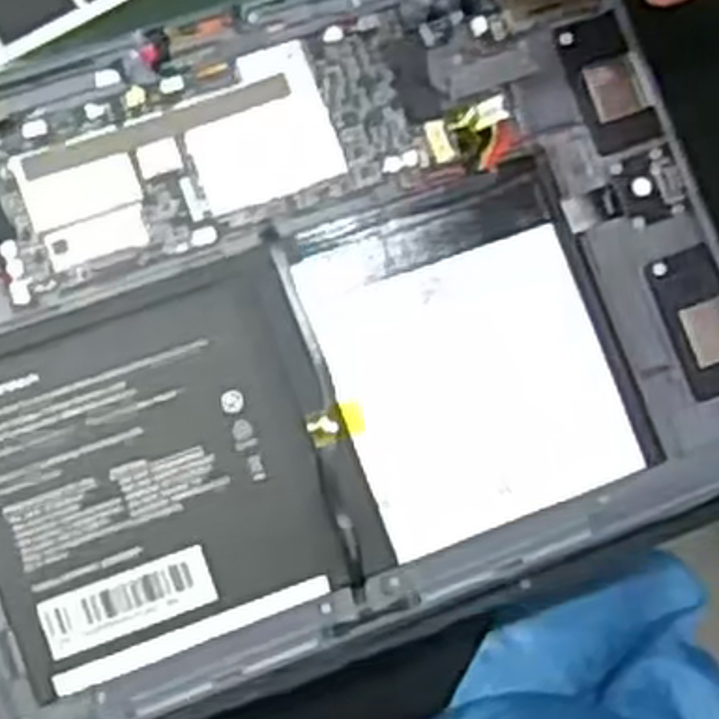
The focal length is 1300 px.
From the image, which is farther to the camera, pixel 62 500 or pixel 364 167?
pixel 364 167

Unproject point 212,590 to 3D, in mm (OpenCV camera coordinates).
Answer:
(-37, 58, 325)

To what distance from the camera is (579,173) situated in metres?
0.37

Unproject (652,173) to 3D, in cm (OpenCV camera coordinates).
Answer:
(8.0, -5.2, 37.1)

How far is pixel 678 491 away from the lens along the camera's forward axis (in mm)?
361

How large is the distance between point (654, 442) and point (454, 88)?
11.0 centimetres

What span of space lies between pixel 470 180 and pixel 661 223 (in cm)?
5.5

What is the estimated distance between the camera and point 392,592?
1.106ft

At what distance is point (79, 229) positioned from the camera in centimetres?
33.1

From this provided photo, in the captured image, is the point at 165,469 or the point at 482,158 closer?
the point at 165,469

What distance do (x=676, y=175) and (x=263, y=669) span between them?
177mm

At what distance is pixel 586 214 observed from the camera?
36.7 centimetres

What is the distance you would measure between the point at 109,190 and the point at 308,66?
0.06 m

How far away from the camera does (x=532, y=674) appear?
20.77 inches

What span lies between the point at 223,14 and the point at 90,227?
2.69 inches

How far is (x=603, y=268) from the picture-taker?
365 millimetres

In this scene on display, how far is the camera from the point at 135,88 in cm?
34.0

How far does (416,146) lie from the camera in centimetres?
35.7

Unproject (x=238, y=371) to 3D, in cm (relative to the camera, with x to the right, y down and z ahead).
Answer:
(-3.1, 0.3, 33.5)

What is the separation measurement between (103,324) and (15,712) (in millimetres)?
100
